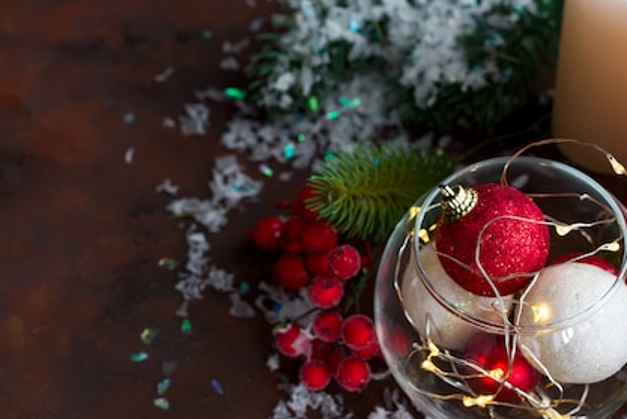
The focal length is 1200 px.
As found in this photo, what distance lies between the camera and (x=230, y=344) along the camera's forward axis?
0.77 m

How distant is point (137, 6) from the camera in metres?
0.95

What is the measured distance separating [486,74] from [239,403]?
0.92ft

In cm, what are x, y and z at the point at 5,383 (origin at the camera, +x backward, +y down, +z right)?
(-77, 11, -20)

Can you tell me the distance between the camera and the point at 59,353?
78cm

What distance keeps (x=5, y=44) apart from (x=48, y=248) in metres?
0.20

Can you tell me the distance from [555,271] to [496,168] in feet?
0.28

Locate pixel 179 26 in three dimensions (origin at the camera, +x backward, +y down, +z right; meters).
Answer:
(-0.94, -0.14, -0.10)

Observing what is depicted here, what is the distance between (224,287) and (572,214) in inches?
9.9

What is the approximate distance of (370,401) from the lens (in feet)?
2.43

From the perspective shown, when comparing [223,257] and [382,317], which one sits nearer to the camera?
[382,317]

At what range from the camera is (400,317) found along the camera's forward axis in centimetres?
64

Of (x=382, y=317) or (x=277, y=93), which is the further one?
(x=277, y=93)

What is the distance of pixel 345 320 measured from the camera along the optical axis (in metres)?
0.74

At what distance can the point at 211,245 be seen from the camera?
0.81m

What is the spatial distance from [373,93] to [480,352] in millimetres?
303

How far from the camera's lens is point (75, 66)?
92 centimetres

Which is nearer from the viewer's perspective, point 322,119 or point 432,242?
point 432,242

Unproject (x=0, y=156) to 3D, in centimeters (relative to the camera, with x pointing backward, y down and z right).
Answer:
(-88, -4, -23)

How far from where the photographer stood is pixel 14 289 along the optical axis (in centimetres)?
81

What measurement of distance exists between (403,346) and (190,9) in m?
0.41
